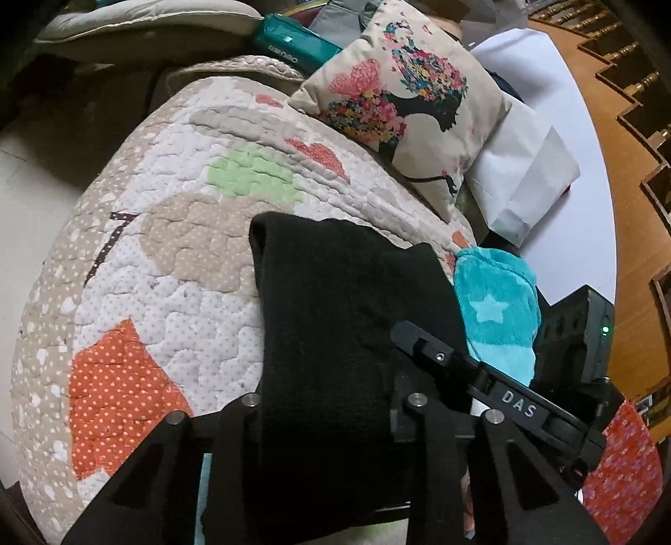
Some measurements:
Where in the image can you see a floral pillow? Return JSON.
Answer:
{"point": [410, 99]}
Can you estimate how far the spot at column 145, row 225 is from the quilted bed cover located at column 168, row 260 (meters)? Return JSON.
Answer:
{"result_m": 0.035}
